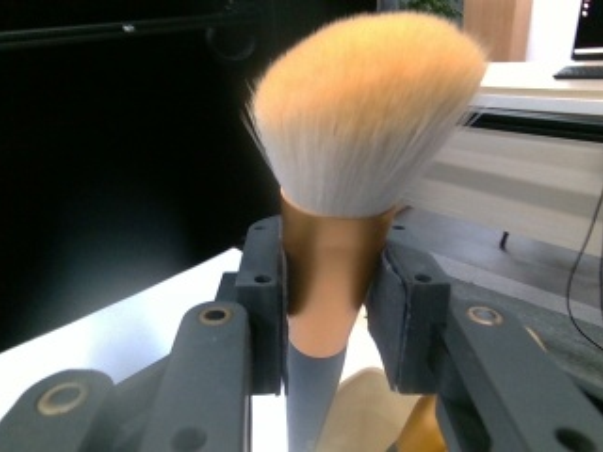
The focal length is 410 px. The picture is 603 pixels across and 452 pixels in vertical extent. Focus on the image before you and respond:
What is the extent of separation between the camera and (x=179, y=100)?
114.9cm

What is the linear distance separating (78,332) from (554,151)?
1312 millimetres

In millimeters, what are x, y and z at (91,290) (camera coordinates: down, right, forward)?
(182, -588, 1126)

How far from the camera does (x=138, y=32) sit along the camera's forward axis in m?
1.07

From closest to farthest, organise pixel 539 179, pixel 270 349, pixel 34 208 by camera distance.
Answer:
pixel 270 349 < pixel 34 208 < pixel 539 179

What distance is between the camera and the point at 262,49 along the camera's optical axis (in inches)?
52.76

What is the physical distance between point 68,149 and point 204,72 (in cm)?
43.4

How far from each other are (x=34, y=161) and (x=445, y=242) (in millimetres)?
1608

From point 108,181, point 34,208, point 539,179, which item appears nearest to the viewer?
point 34,208

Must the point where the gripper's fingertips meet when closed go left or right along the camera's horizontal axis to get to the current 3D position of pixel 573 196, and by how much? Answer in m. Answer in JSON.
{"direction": "right", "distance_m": 0.811}

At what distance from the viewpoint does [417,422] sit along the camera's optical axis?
0.22 m

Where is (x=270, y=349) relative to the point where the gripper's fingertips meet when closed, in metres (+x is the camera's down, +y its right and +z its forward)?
(0.017, -0.012, -0.035)

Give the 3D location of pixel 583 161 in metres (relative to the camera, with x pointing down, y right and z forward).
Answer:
(-0.186, 0.806, 1.183)

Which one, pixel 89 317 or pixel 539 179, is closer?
pixel 89 317

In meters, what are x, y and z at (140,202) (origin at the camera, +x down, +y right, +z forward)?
(-0.068, -0.461, 1.159)

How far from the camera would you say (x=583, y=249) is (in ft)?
4.22

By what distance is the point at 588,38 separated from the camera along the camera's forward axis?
1.45 m

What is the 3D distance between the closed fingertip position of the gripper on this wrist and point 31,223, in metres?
1.11

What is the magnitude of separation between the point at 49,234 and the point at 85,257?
0.361ft

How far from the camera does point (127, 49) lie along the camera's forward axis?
41.71 inches

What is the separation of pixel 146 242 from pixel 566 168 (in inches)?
49.70

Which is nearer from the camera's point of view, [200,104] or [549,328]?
[200,104]

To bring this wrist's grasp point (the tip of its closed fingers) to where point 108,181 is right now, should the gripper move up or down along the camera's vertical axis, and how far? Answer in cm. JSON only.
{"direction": "up", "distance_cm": 12.6}

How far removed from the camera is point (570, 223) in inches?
50.42

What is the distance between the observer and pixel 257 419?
14.21 inches

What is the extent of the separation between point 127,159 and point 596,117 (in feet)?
3.64

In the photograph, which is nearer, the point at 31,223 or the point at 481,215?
the point at 31,223
